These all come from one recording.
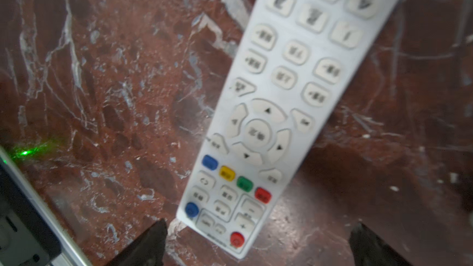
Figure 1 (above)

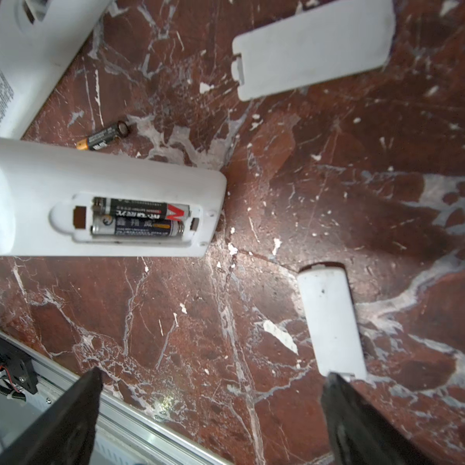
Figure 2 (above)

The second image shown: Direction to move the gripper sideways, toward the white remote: left.
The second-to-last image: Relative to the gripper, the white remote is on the right.
